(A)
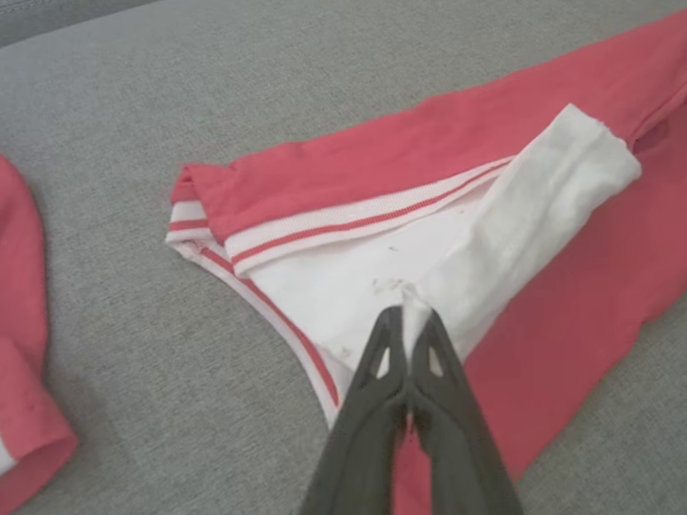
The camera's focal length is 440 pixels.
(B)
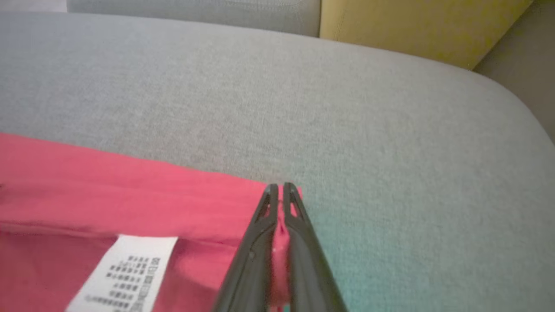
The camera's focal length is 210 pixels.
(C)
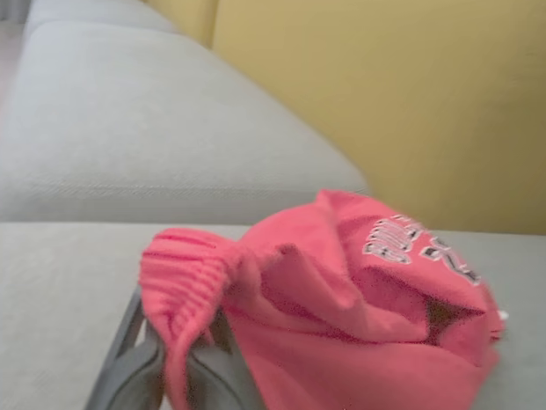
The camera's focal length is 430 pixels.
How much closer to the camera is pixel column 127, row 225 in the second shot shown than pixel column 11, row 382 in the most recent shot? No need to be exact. 6 cm
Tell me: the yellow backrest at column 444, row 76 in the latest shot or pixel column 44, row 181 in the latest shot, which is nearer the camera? pixel column 44, row 181 in the latest shot
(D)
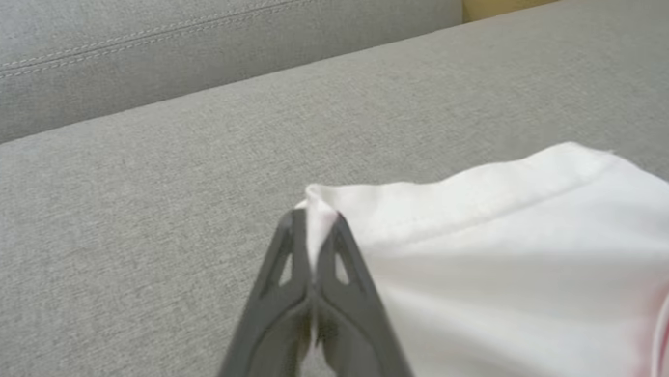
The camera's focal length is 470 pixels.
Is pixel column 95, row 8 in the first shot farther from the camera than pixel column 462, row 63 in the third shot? no
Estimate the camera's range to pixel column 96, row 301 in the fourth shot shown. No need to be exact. roughly 18 cm
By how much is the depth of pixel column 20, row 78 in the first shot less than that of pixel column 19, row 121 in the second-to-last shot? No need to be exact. 29 cm
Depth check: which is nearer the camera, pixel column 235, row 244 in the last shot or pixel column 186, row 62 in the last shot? pixel column 235, row 244 in the last shot
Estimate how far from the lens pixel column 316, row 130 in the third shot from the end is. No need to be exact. roughly 19 cm
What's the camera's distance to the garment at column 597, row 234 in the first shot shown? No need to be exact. roughly 19 cm
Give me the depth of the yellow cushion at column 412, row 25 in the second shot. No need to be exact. roughly 34 cm
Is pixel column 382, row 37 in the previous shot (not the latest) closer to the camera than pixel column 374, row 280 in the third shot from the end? no
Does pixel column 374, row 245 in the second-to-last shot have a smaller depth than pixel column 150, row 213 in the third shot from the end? no
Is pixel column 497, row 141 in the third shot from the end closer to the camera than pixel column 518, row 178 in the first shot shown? no
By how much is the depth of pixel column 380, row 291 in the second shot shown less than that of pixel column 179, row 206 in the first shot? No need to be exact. 6 cm
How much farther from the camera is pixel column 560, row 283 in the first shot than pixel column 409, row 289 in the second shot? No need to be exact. 4 cm
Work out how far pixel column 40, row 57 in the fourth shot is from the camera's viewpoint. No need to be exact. roughly 35 cm
